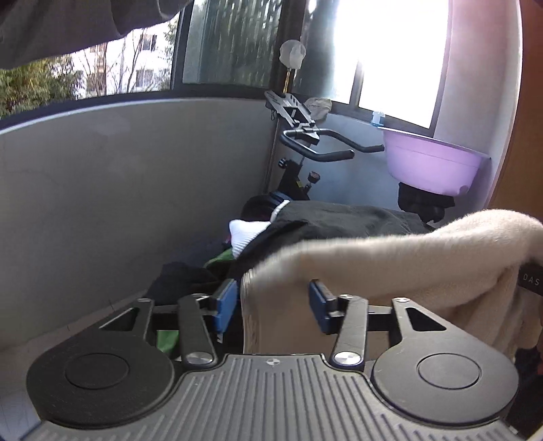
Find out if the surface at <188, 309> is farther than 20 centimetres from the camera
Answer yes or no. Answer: no
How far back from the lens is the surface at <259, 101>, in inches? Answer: ~51.7 inches
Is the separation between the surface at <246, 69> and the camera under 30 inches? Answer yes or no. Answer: no
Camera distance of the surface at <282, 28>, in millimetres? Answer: ~1322 millimetres
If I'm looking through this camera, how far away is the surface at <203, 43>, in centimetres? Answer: ~106.1 centimetres
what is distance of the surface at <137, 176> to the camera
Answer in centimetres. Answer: ~97.5 centimetres
